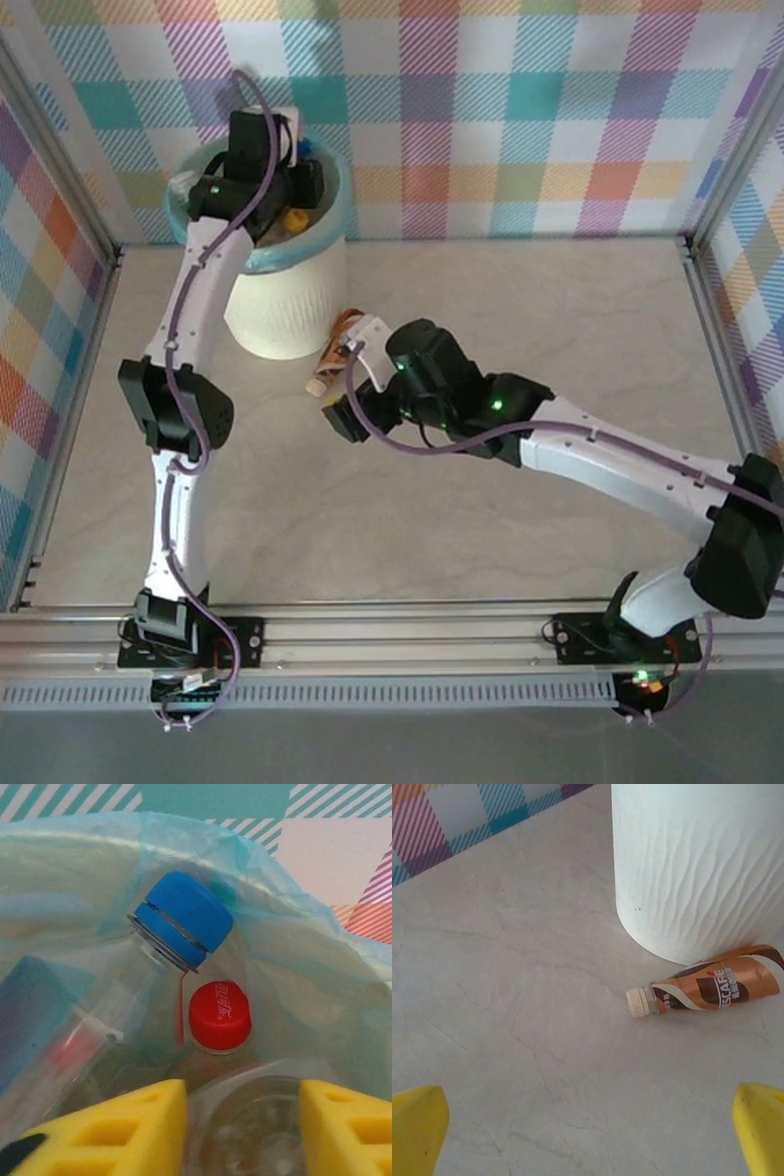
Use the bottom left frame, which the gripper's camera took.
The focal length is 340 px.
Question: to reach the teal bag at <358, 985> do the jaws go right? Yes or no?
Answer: yes

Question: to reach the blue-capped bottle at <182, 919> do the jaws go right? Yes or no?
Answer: no

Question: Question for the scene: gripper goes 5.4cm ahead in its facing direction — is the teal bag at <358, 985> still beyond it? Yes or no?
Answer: no

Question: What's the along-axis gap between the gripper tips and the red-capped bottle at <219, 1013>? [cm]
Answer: approximately 5.8cm

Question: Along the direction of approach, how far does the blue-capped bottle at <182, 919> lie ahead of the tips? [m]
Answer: approximately 0.035m

